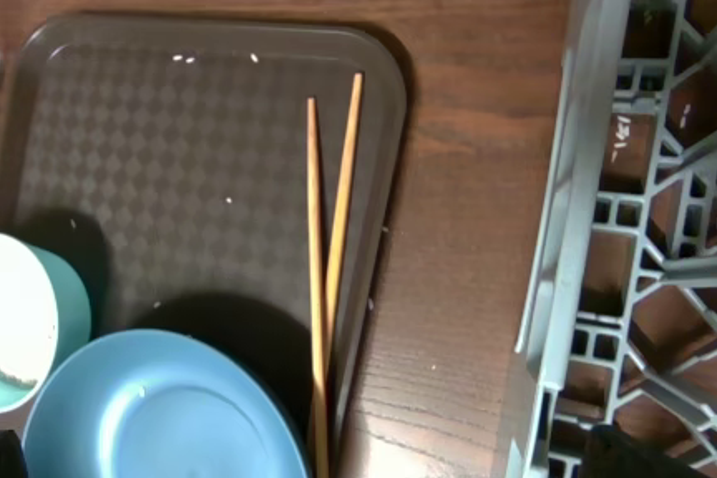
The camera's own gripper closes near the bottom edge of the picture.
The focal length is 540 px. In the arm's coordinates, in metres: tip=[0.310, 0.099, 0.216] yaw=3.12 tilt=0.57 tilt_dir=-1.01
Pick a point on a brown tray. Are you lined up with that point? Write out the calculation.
Brown tray: at (151, 170)
Where the gripper would land: (440, 354)
Offset right in the picture ≈ -0.194 m
Offset up in the picture ≈ 0.119 m
Picture right, in the arm's axes = (cos(yaw), sin(yaw)) = (cos(3.12), sin(3.12)) = (-1.000, 0.022)
Picture up, in the arm's axes = (-sin(yaw), cos(yaw)) = (-0.022, -1.000)
Move = offset right · picture right + offset up · picture up = -0.194 · (-1.000, 0.022) + 0.119 · (-0.022, -1.000) = (0.191, -0.123) m
Goal = tip + move = (0.310, 0.099) + (0.191, -0.123) = (0.501, -0.024) m
Length of the move = √(0.191² + (-0.123)²) = 0.227 m
Lined up (within 0.02 m)? 0.227 ≥ 0.02, so no
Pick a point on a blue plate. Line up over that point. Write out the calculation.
Blue plate: at (163, 447)
Where the gripper would land: (440, 354)
Offset right in the picture ≈ -0.183 m
Offset up in the picture ≈ -0.070 m
Picture right, in the arm's axes = (cos(yaw), sin(yaw)) = (cos(3.12), sin(3.12)) = (-1.000, 0.022)
Picture up, in the arm's axes = (-sin(yaw), cos(yaw)) = (-0.022, -1.000)
Move = offset right · picture right + offset up · picture up = -0.183 · (-1.000, 0.022) + (-0.070) · (-0.022, -1.000) = (0.185, 0.066) m
Goal = tip + move = (0.310, 0.099) + (0.185, 0.066) = (0.495, 0.165) m
Length of the move = √(0.185² + 0.066²) = 0.196 m
Already lined up (within 0.02 m)? 0.196 ≥ 0.02, so no
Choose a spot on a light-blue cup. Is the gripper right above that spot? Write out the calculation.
Light-blue cup: at (4, 278)
Where the gripper would land: (440, 354)
Offset right in the picture ≈ -0.304 m
Offset up in the picture ≈ 0.044 m
Picture right, in the arm's axes = (cos(yaw), sin(yaw)) = (cos(3.12), sin(3.12)) = (-1.000, 0.022)
Picture up, in the arm's axes = (-sin(yaw), cos(yaw)) = (-0.022, -1.000)
Move = offset right · picture right + offset up · picture up = -0.304 · (-1.000, 0.022) + 0.044 · (-0.022, -1.000) = (0.303, -0.051) m
Goal = tip + move = (0.310, 0.099) + (0.303, -0.051) = (0.613, 0.048) m
Length of the move = √(0.303² + (-0.051)²) = 0.307 m
Lined up (within 0.02 m)? 0.307 ≥ 0.02, so no
